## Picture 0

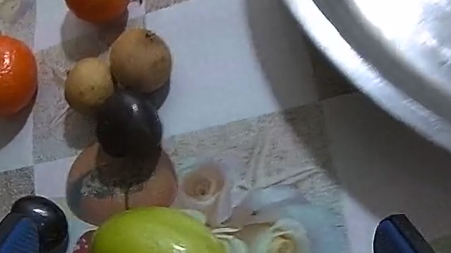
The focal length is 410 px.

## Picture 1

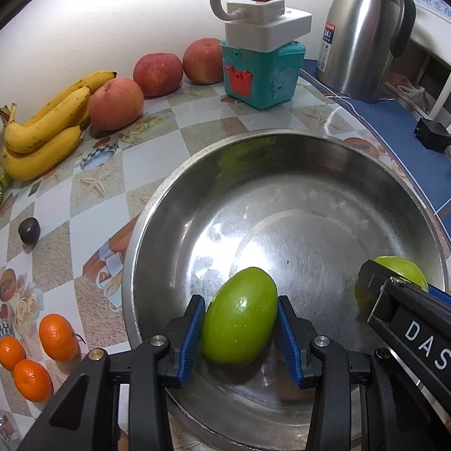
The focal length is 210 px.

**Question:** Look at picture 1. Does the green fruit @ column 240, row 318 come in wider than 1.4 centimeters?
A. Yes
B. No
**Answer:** A. Yes

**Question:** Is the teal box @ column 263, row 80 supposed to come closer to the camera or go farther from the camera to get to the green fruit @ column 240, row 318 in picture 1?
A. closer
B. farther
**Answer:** A. closer

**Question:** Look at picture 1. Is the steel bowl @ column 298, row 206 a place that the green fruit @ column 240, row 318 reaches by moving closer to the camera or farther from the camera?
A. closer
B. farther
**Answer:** B. farther

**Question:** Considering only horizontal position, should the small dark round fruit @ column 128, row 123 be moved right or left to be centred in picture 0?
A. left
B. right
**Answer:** B. right

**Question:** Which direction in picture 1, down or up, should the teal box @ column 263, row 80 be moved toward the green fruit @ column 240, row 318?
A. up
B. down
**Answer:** B. down

